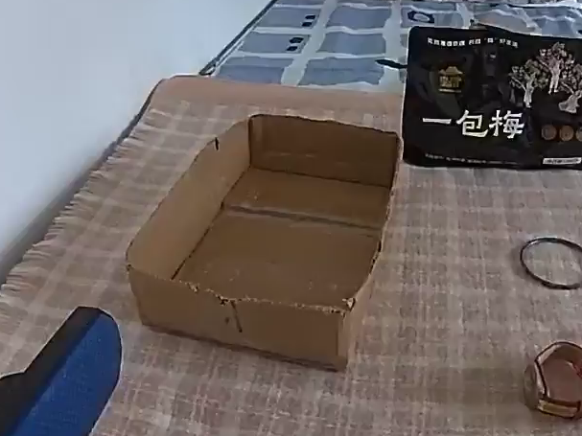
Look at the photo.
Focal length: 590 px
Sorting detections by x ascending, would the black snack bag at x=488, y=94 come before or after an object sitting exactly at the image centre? After
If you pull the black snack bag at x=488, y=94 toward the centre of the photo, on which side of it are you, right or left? Left
